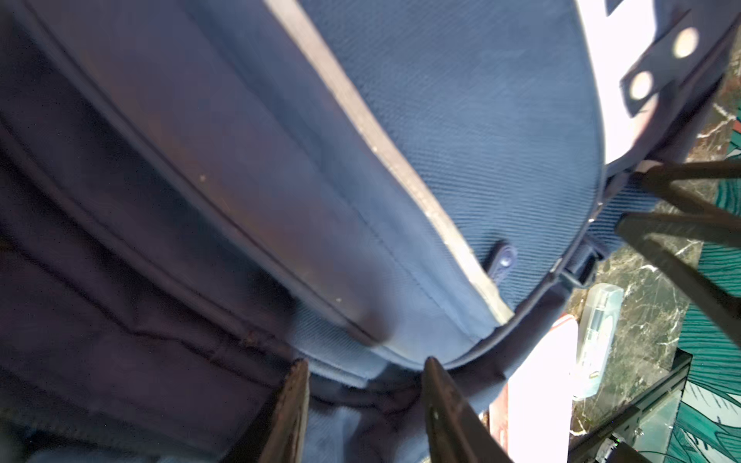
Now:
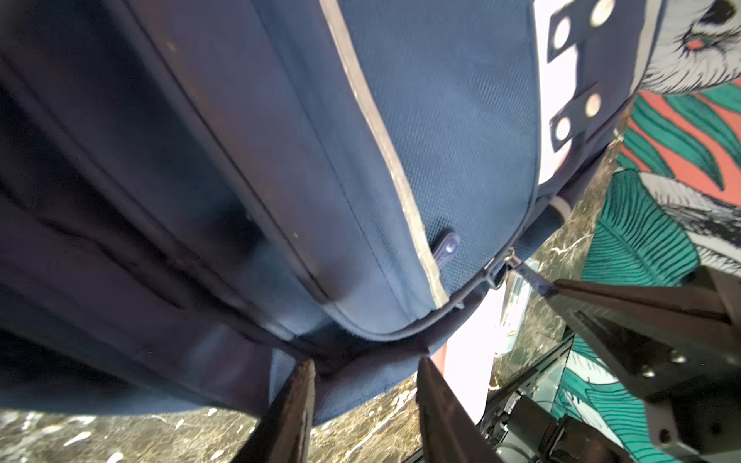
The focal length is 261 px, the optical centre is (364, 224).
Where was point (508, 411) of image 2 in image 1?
[602, 461]
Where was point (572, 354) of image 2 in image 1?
[690, 386]
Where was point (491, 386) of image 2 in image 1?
[574, 431]
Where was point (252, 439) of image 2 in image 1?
on the gripper
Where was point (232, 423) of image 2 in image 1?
out of view
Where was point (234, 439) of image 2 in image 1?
out of view
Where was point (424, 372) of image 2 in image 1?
on the gripper
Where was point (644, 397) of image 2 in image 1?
out of view
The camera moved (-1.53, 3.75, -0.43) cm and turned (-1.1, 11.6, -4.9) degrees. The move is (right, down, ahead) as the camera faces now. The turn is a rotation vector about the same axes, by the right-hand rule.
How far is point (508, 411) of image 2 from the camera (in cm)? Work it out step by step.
Same point in image 1: (602, 461)
Lens distortion: small, but non-square pixels can throw off triangulation
Depth: about 43.9 cm
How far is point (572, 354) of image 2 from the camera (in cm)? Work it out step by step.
Same point in image 1: (690, 386)
Lens distortion: small, but non-square pixels can throw off triangulation
Depth: about 64.5 cm
